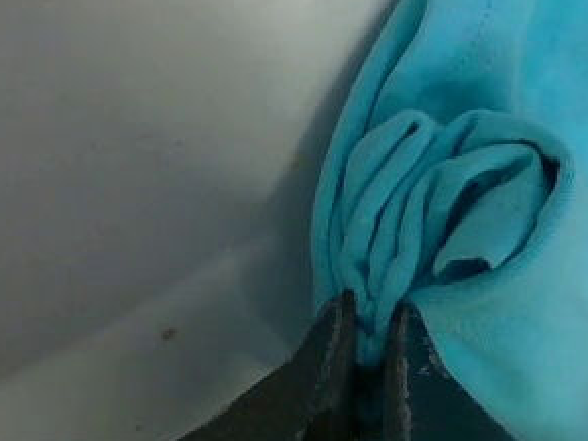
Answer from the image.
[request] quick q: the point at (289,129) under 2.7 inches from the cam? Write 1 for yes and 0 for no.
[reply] 0
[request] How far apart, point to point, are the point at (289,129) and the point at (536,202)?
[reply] roughly 2.0 inches
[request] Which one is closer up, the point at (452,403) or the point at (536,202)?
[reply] the point at (452,403)
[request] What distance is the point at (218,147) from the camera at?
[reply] roughly 5.8 inches
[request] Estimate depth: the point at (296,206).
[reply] roughly 6.6 inches
